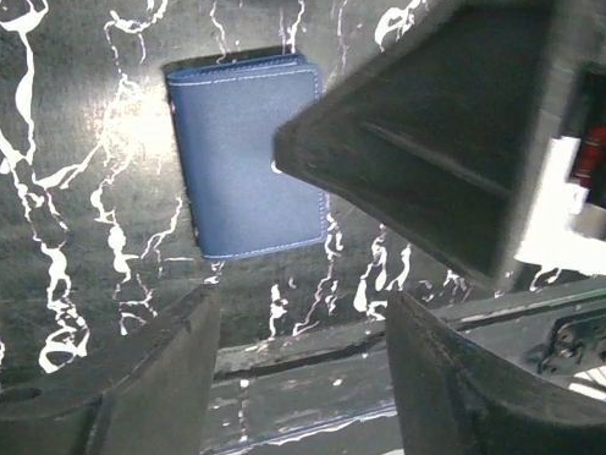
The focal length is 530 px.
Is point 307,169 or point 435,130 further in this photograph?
point 307,169

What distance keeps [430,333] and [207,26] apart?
21.3cm

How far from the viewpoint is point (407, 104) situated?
127 millimetres

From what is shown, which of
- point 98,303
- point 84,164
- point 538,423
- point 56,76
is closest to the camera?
point 538,423

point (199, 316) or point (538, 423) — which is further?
point (199, 316)

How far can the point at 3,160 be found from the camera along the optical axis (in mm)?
257

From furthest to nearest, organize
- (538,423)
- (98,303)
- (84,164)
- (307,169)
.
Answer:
(98,303)
(84,164)
(307,169)
(538,423)

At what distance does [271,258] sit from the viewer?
0.339 meters

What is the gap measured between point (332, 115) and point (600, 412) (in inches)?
3.93

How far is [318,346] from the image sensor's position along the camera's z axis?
15.35 inches

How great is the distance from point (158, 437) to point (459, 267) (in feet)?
0.251

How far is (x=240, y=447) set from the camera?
40.4cm

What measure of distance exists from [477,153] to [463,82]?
16 millimetres

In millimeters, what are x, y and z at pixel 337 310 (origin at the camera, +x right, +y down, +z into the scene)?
(25, 59, 379)

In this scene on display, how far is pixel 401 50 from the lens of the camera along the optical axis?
0.123m

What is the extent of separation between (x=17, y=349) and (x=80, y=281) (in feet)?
0.180

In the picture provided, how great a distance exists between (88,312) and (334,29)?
0.699 ft

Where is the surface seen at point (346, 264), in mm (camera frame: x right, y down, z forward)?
(30, 26, 364)

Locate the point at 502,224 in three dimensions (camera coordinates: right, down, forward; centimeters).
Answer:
(4.6, -0.1, 12.0)

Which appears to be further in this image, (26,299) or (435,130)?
(26,299)

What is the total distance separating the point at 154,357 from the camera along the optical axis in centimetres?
9.3

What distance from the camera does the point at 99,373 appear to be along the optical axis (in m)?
0.085

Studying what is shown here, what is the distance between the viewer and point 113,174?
280 millimetres
